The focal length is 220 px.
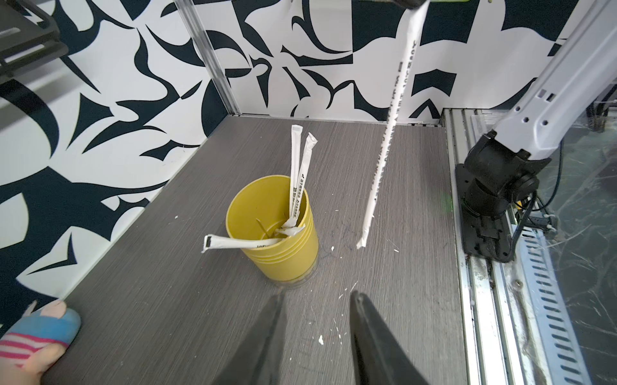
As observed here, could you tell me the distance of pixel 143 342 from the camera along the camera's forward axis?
1.164 feet

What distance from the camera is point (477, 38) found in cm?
48.9

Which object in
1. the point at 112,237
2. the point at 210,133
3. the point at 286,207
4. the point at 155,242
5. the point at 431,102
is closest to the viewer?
the point at 286,207

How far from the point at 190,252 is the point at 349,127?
1.665 ft

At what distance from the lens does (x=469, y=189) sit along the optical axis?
0.401 meters

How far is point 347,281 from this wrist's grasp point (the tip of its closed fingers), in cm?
29.9

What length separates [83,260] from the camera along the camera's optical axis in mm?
470

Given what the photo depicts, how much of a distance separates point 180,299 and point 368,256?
351 mm

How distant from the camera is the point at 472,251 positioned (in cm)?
36.2

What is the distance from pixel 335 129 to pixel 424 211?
33.8 centimetres

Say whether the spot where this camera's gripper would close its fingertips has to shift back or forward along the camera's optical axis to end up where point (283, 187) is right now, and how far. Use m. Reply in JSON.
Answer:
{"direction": "forward", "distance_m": 0.242}

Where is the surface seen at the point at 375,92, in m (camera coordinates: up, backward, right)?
(0.255, -0.640, 0.181)

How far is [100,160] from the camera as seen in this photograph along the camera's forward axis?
0.485m

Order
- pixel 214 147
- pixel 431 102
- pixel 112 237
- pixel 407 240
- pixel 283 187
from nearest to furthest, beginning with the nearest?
1. pixel 283 187
2. pixel 407 240
3. pixel 112 237
4. pixel 431 102
5. pixel 214 147

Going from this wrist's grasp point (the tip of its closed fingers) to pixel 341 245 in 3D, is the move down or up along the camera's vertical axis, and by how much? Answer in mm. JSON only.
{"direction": "down", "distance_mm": 59}

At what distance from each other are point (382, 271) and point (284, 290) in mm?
173

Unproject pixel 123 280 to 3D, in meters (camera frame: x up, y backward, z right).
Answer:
(-0.182, -0.433, -0.385)

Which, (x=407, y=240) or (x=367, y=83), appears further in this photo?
(x=367, y=83)

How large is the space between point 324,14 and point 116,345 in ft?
2.499

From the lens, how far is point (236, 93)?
0.784 m

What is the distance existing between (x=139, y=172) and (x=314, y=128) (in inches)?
19.25

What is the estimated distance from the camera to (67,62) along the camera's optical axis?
42.0 centimetres

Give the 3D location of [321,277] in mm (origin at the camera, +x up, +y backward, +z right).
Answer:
(-153, -381, 13)

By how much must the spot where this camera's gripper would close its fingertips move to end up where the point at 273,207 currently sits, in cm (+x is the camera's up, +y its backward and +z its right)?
(1.4, -27.2, -6.9)

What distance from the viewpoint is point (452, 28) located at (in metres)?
0.490

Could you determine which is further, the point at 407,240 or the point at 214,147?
the point at 214,147

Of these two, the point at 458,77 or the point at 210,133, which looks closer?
the point at 458,77
